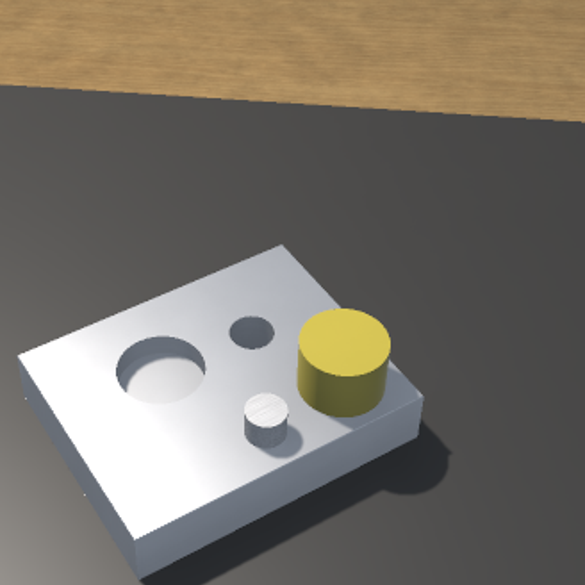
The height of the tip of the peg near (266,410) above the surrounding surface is 1.8 centimeters.
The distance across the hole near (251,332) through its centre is 2.7 centimeters.
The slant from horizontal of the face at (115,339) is 0°.
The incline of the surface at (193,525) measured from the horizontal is 90°.
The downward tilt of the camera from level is 45°.
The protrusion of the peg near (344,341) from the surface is 3.5 centimeters.
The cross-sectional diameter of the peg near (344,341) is 5.0 centimeters.
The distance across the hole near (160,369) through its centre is 5.1 centimeters.
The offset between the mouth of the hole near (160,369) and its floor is 1.5 centimeters.
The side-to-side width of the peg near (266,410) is 2.3 centimeters.
